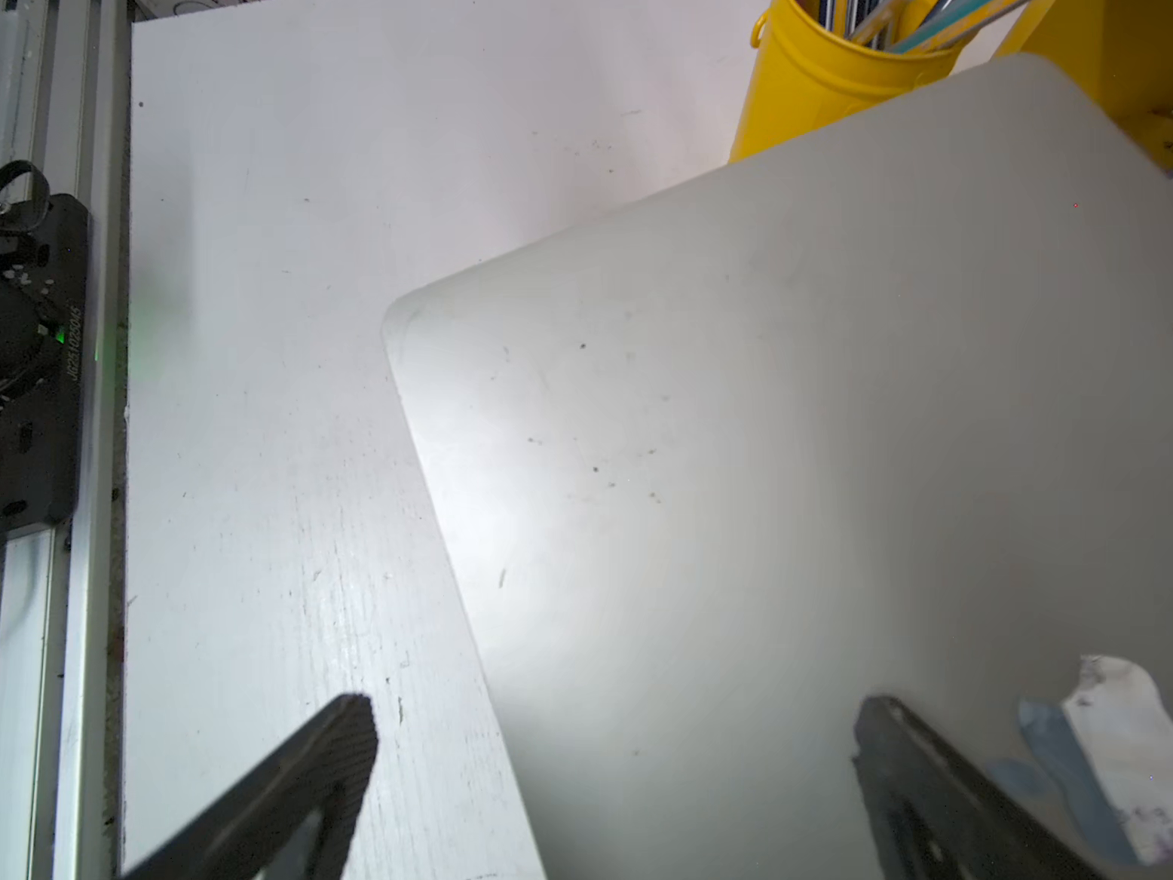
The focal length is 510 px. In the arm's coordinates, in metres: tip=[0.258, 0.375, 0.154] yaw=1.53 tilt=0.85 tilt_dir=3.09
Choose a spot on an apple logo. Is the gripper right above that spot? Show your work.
Apple logo: pixel (1120, 752)
Going straight down, the gripper lands at: (604, 718)
Error right in the picture ≈ 0.095 m
Error up in the picture ≈ -0.003 m
Picture right, in the arm's axes = (cos(yaw), sin(yaw)) = (cos(1.53), sin(1.53)) = (0.041, 0.999)
Picture up, in the arm's axes = (-sin(yaw), cos(yaw)) = (-0.999, 0.041)
Move = error right × picture right + error up × picture up = 0.095 × (0.041, 0.999) + (-0.003) × (-0.999, 0.041) = (0.007, 0.095) m
Goal = tip + move = (0.258, 0.375) + (0.007, 0.095) = (0.265, 0.470) m
Distance to move = √(0.007² + 0.095²) = 0.095 m
Lined up (within 0.02 m)? 0.095 ≥ 0.02, so no
